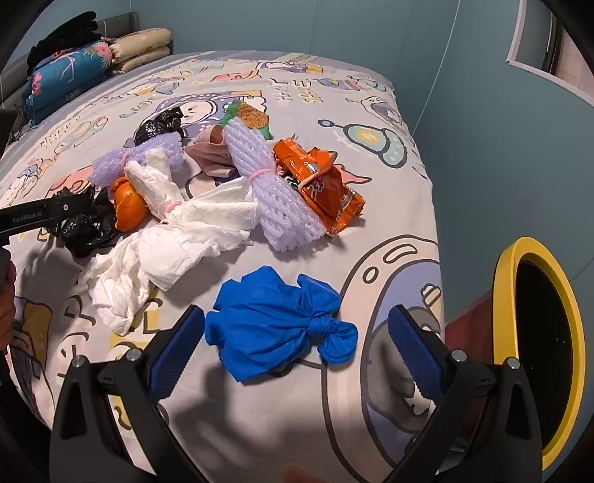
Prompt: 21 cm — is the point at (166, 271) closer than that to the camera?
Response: Yes

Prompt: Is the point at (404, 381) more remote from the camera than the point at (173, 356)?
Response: Yes

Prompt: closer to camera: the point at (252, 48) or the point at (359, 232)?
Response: Pretty sure it's the point at (359, 232).

